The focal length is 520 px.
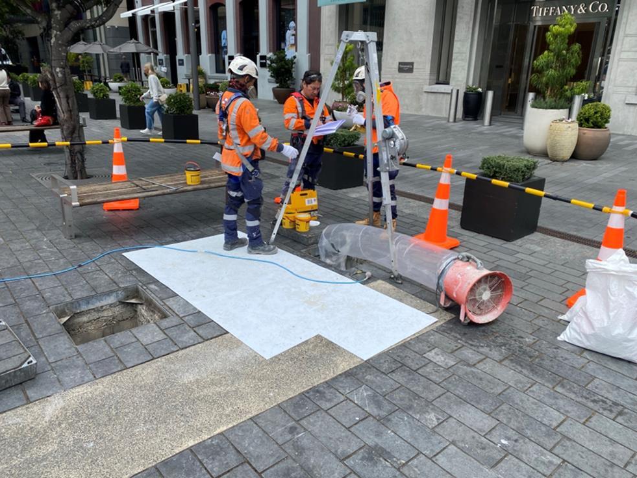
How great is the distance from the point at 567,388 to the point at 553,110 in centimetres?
896

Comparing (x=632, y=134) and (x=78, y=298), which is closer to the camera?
(x=78, y=298)

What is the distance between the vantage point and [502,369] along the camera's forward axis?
3634 millimetres

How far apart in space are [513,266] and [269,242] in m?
2.66

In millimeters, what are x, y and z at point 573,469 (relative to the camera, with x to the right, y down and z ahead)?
(1354, 1228, 2761)

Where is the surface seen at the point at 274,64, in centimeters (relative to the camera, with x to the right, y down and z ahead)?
(-183, -734, 2184)

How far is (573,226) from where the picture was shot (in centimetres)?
682

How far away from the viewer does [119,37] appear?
1396 inches

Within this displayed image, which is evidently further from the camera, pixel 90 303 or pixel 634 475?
pixel 90 303

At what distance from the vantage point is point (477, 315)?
13.8 ft

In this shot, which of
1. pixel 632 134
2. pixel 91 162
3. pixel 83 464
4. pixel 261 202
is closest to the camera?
pixel 83 464

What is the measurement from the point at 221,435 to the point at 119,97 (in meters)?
24.5

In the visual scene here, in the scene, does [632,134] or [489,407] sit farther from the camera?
[632,134]

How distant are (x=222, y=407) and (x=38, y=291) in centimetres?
241

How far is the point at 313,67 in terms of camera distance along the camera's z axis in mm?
21625

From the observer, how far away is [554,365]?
3.70 metres

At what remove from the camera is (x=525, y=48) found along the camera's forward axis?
17.0m

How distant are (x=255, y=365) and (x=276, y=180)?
234 inches

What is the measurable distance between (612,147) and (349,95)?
6.64 m

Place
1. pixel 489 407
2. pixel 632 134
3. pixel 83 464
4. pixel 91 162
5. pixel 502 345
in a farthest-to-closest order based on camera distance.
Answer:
1. pixel 632 134
2. pixel 91 162
3. pixel 502 345
4. pixel 489 407
5. pixel 83 464

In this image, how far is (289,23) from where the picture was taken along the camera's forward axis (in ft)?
74.9

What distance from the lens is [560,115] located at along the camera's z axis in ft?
36.1

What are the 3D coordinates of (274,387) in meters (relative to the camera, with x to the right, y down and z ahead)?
(-0.29, 0.96, 3.36)
